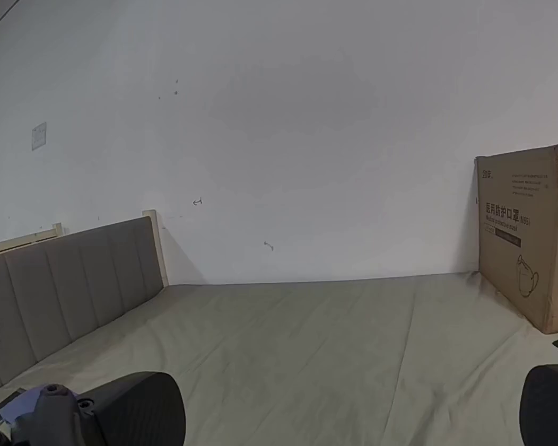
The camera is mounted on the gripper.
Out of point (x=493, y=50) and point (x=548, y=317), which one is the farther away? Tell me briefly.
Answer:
Comparing point (x=493, y=50) with point (x=548, y=317), the object at greater depth is point (x=493, y=50).
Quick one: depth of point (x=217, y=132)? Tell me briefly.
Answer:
Looking through the camera, point (x=217, y=132) is about 134.7 centimetres away.
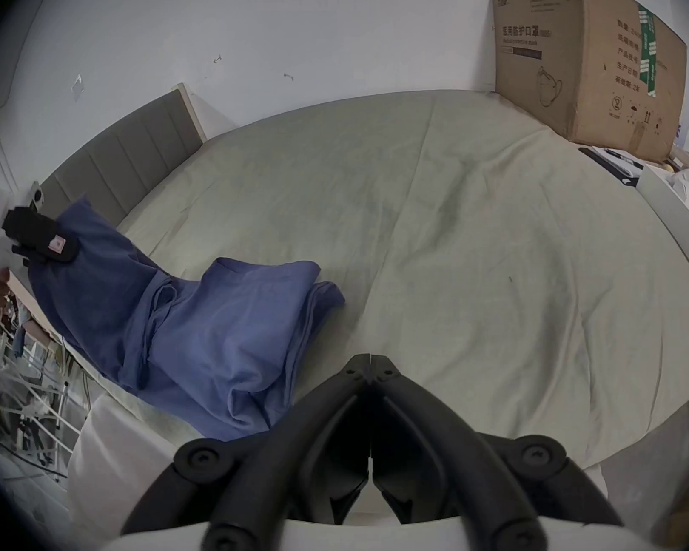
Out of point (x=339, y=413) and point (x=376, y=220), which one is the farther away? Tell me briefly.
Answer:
Comparing point (x=339, y=413) with point (x=376, y=220), the object at greater depth is point (x=376, y=220).
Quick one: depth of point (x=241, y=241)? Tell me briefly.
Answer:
Looking through the camera, point (x=241, y=241) is about 33.9 centimetres away.
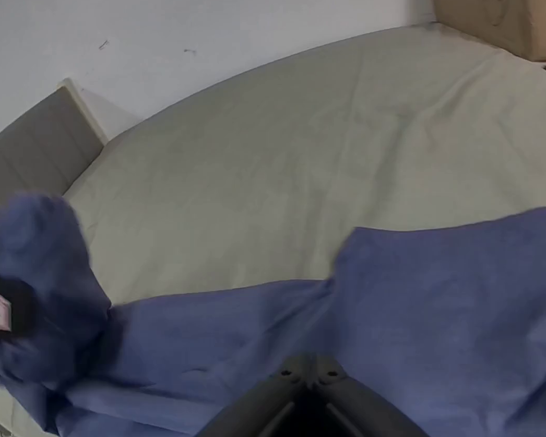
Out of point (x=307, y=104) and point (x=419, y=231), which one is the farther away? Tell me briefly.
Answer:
Comparing point (x=307, y=104) with point (x=419, y=231), the object at greater depth is point (x=307, y=104).
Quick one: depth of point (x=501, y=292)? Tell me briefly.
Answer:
Looking through the camera, point (x=501, y=292) is about 13.1 centimetres away.
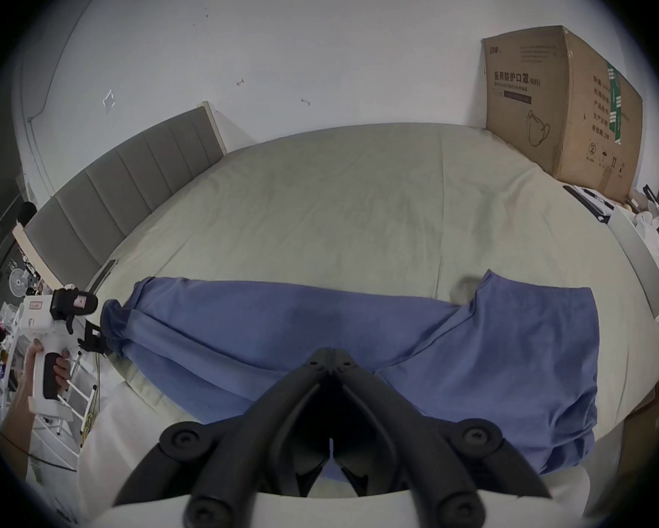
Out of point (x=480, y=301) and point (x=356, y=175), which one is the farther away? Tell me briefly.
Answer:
Comparing point (x=480, y=301) with point (x=356, y=175), the object at greater depth is point (x=356, y=175).
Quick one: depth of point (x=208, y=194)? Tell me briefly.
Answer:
Looking through the camera, point (x=208, y=194) is about 57.6 centimetres away.
